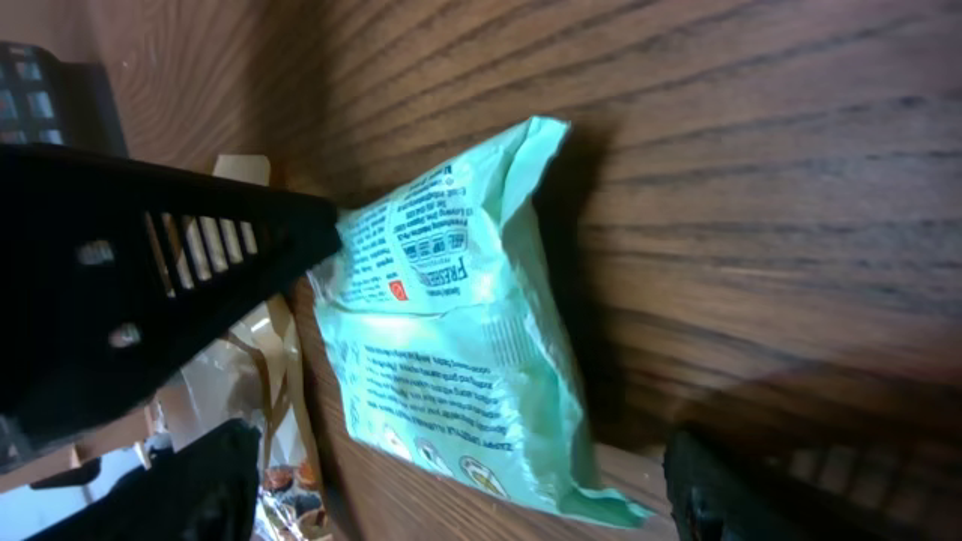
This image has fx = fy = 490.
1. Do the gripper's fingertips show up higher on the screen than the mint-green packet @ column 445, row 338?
no
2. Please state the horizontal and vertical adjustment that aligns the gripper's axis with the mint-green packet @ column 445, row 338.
6 mm to the left, 16 mm up
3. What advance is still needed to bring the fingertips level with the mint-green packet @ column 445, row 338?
13 mm
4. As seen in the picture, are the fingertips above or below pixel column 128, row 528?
above
